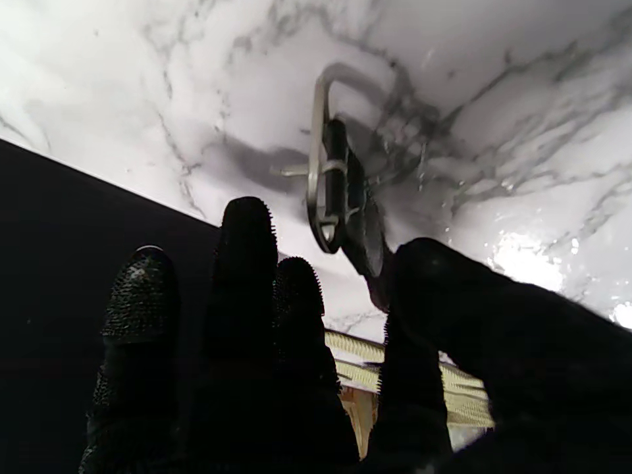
1. Distance of the point at x=555, y=101 from the lens?
10.3 cm
2. farther from camera: the point at x=374, y=338 or the point at x=85, y=132?
The point at x=374, y=338
3. The point at x=29, y=157 closer than the point at x=277, y=35?
No
4. What distance is the point at x=55, y=153 from the camera at?
14.9 cm
